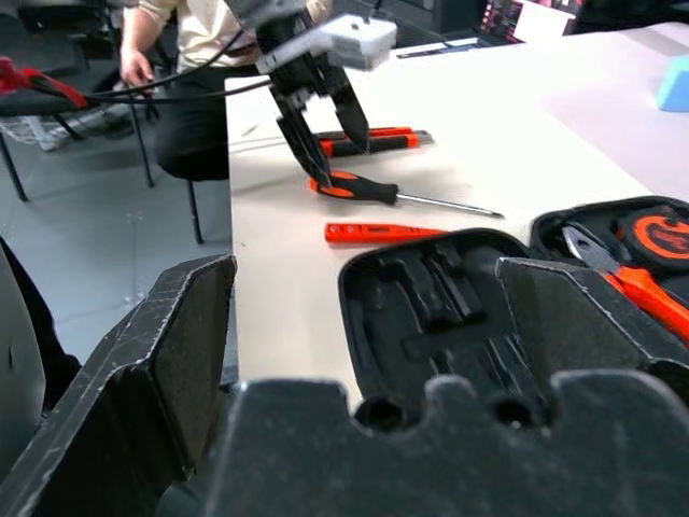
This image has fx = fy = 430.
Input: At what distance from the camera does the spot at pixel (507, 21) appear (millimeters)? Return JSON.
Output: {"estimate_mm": 973}
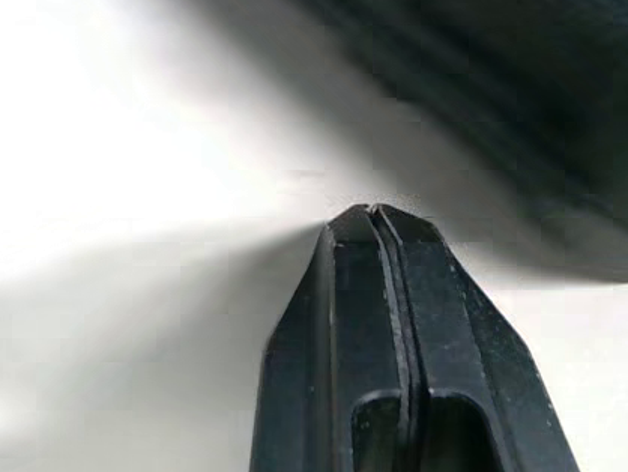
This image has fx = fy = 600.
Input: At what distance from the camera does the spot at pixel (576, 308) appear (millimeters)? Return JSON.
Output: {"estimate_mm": 96}
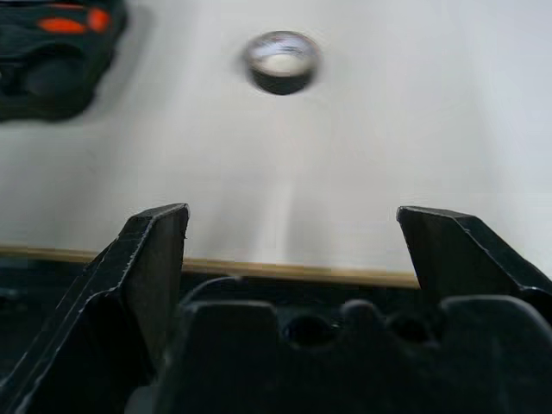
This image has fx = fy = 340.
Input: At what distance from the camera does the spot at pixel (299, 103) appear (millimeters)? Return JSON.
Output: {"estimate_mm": 229}
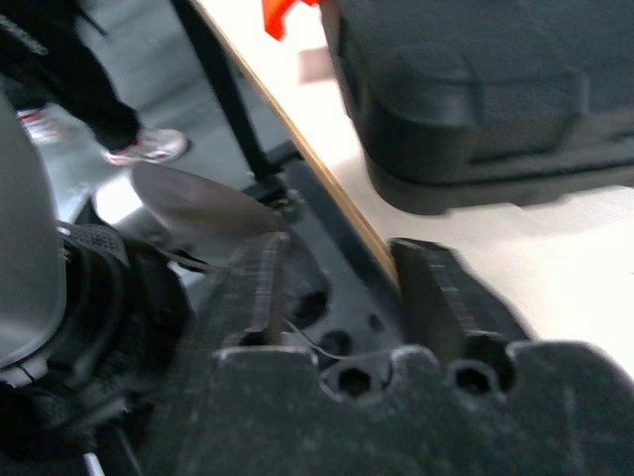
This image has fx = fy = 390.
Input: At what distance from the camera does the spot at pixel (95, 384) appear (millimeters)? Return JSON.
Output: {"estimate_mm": 224}
